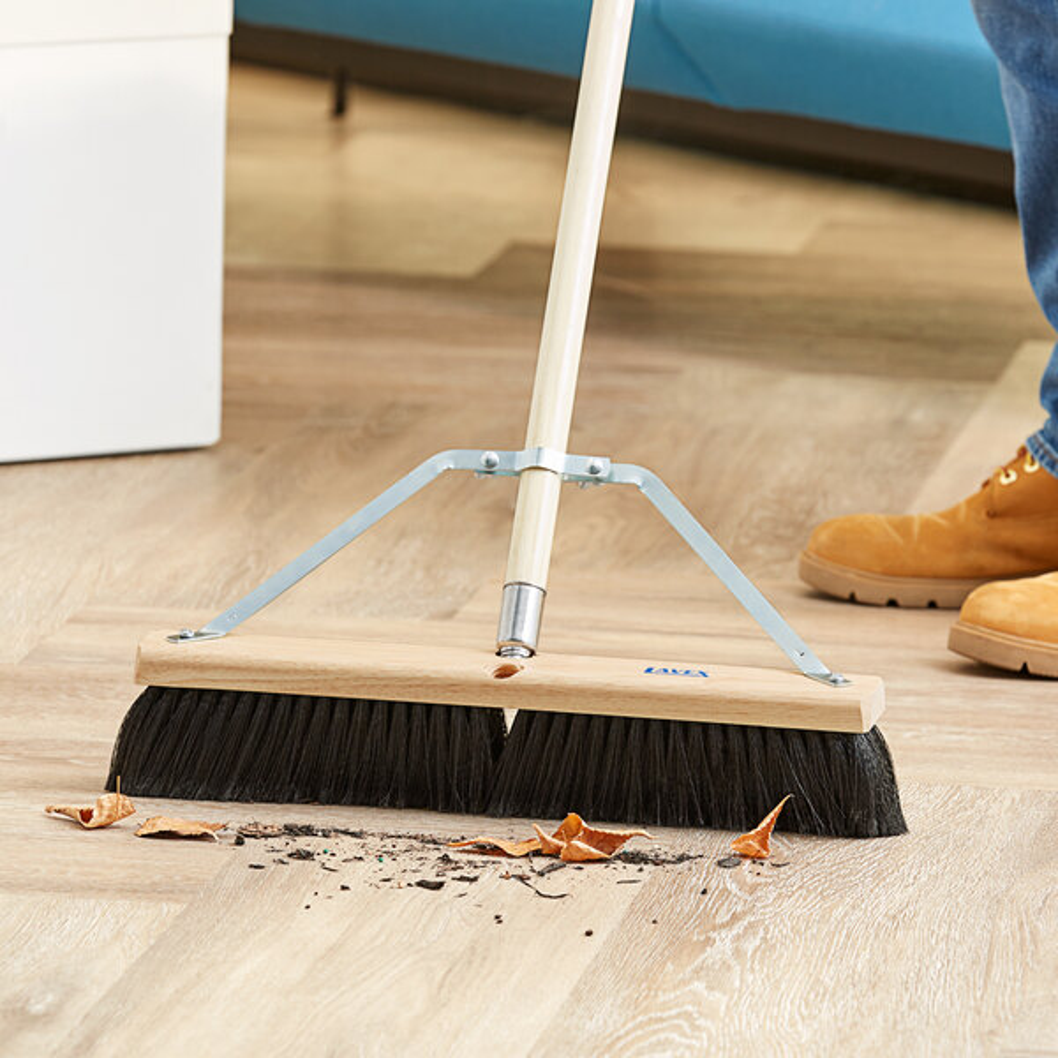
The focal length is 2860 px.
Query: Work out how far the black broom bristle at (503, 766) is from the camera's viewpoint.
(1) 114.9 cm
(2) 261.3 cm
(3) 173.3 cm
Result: 3
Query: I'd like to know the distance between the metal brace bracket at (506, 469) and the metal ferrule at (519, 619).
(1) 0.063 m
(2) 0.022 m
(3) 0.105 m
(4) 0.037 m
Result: 3
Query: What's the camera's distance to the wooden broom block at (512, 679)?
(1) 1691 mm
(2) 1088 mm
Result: 1
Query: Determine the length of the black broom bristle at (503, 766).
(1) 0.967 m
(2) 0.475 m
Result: 2
